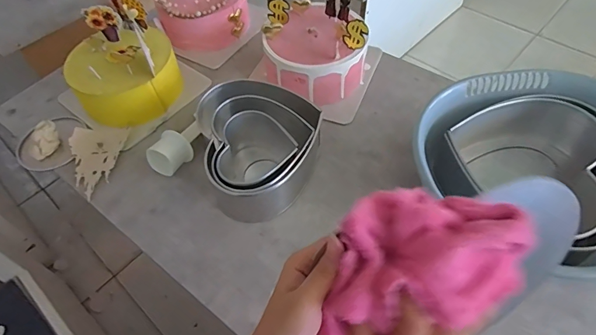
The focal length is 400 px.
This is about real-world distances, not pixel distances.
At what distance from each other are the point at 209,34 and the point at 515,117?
21.34 inches

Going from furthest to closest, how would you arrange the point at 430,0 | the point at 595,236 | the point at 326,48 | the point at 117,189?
1. the point at 430,0
2. the point at 326,48
3. the point at 117,189
4. the point at 595,236

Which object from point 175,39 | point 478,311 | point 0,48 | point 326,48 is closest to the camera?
point 478,311

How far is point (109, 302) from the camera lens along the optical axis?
0.971 m

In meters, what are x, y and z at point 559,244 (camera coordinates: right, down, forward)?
(0.192, 0.056, 0.299)

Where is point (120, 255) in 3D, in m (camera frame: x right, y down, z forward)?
(-0.465, 0.229, 1.025)

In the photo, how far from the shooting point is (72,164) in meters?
0.626

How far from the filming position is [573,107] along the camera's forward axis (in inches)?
20.49

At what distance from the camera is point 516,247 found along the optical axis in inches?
9.50

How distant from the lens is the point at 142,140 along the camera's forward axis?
655 mm

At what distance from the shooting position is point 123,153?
0.637 metres

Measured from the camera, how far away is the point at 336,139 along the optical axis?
0.639 meters

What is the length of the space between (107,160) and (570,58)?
151.4 cm

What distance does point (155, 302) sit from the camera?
0.975 metres

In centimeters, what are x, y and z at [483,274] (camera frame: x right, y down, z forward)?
(11.0, 6.4, 24.1)

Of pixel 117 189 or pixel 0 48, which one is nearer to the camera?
pixel 117 189

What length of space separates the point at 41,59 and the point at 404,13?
47.64 inches

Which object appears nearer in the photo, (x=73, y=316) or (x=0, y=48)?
(x=0, y=48)

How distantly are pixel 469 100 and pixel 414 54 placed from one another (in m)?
1.127

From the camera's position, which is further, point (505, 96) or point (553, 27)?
point (553, 27)

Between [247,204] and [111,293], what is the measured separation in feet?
2.063

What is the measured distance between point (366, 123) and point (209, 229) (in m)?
0.308

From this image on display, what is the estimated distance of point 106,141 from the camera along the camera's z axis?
25.39 inches
